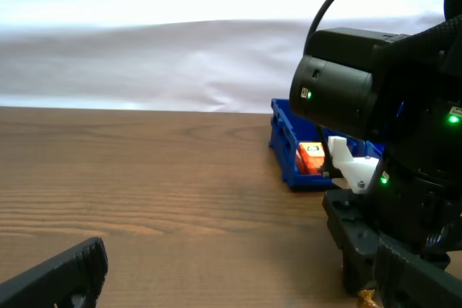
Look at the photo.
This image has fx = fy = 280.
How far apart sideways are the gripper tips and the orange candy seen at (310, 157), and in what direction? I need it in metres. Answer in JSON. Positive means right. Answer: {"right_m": 0.090}
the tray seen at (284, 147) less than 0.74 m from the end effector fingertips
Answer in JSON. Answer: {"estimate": true}
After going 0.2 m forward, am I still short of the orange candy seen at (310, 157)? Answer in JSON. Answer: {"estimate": true}
